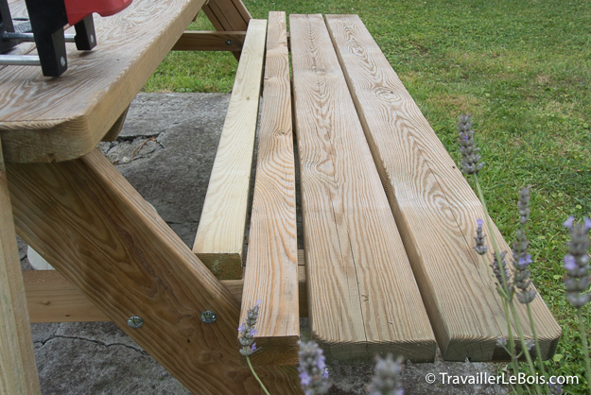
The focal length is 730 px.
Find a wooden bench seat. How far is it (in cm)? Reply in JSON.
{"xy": [431, 208], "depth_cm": 162.0}
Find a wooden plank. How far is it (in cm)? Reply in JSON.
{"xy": [274, 215], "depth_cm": 160.2}
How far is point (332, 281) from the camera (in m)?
1.426
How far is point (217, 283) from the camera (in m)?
1.502
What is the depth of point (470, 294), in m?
1.387
